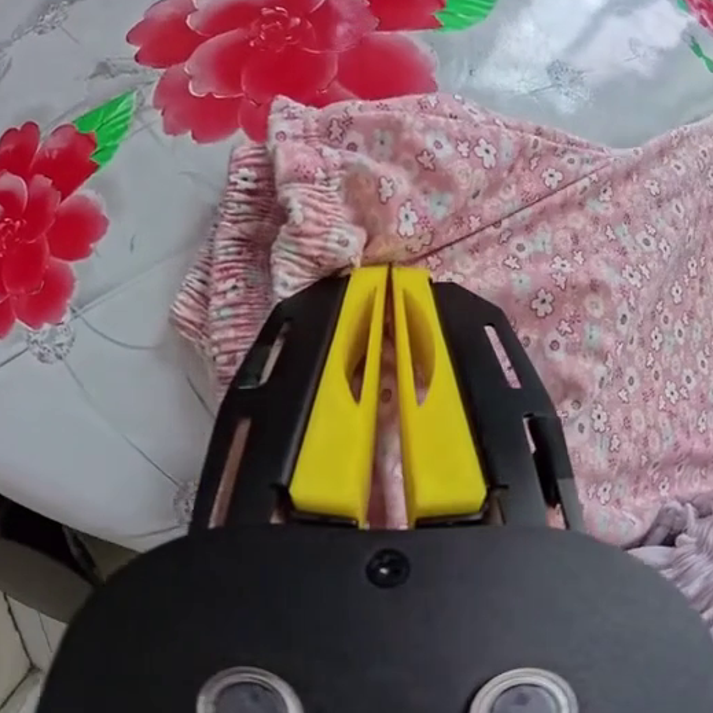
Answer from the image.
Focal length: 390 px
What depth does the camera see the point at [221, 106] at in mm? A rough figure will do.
162 mm
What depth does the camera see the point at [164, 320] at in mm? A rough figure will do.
162 mm
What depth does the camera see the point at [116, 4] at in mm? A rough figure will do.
149 mm
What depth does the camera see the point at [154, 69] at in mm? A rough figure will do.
157 mm
